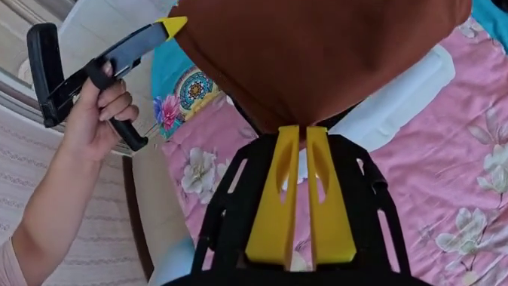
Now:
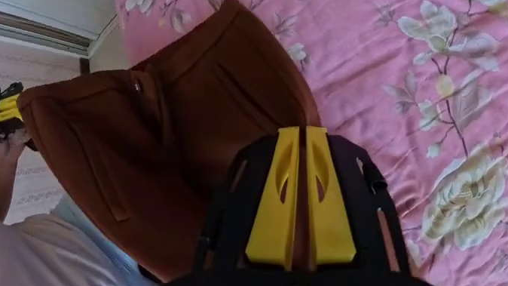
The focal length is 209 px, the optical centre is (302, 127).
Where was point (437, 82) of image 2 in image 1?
[463, 277]
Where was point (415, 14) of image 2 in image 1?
[451, 228]
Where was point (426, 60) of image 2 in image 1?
[455, 265]
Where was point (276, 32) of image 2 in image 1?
hidden
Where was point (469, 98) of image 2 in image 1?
[488, 280]
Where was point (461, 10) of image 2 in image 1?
[492, 207]
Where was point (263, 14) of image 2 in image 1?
hidden
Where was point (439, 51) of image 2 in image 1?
[467, 253]
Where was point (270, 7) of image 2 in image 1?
hidden
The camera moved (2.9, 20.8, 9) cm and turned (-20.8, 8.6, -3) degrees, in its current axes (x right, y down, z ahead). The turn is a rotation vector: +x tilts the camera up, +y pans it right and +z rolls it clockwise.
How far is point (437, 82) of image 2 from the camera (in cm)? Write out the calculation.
Same point in image 1: (463, 277)
Lens distortion: too large to triangulate
Depth by eye ≈ 23.5 cm
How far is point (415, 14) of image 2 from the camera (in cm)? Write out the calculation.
Same point in image 1: (451, 228)
Lens distortion: too large to triangulate
Depth by eye ≈ 23.0 cm
